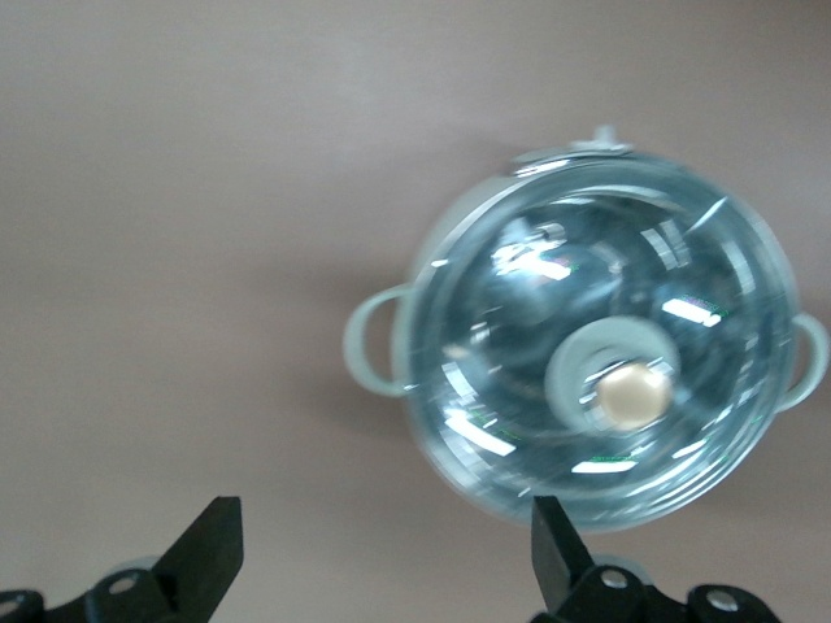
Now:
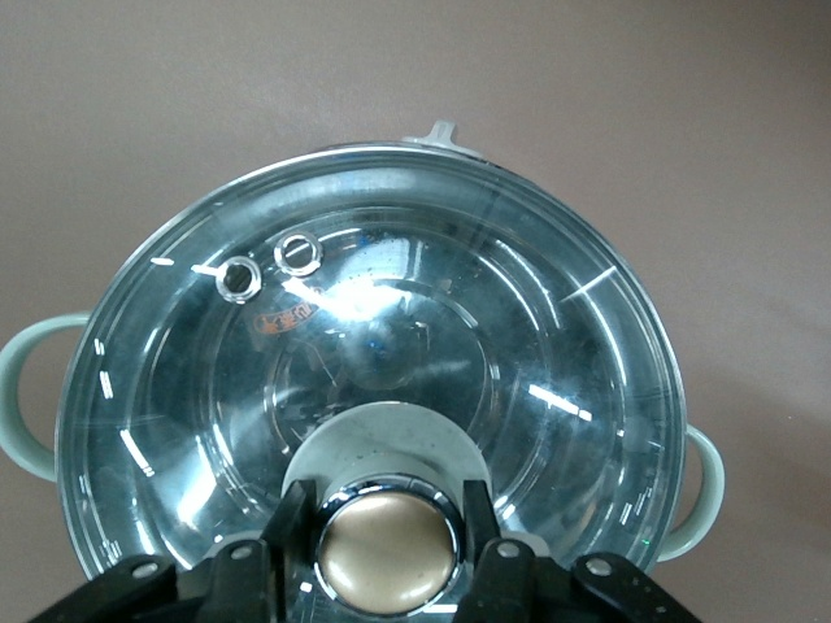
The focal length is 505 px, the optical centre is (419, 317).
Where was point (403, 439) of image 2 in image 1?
[620, 338]
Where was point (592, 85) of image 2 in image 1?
[693, 60]
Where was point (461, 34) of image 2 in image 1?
[584, 40]
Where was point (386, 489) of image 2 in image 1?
[627, 363]
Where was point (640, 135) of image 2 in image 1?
[736, 94]
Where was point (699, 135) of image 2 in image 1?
[788, 85]
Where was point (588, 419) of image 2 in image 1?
[718, 320]
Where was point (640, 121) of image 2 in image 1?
[736, 83]
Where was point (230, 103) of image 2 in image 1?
[416, 124]
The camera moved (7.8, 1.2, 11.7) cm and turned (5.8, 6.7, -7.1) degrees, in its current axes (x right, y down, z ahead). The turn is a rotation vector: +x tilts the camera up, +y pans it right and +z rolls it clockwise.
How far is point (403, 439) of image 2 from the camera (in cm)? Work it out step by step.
In image 1: (620, 338)
Lens distortion: small
Corrected for the turn = (620, 338) rotated by (-5.8, -6.7, 7.1) degrees = (549, 408)
Parallax in x = 549 - 403 = 146 px
Pixels from centre = 549 - 419 = 130 px
Depth = (focal length · move right - pixels from centre · move ahead) / parallax = (505 · 7.8 - 130 · 11.7) / 146 = (3939 - 1521) / 146 = 2418 / 146 = 16.6 cm
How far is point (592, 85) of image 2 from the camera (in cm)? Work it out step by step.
In image 1: (693, 60)
Lens distortion: small
Corrected for the turn = (693, 60) rotated by (-5.8, -6.7, 7.1) degrees = (635, 162)
Parallax in y = 162 - 85 = 77 px
Pixels from centre = 162 - 317 = -155 px
Depth = (focal length · move down - pixels from centre · move ahead) / parallax = (505 · 1.2 - (-155) · 11.7) / 77 = (606 - (-1813.5)) / 77 = 2419.5 / 77 = 31.4 cm
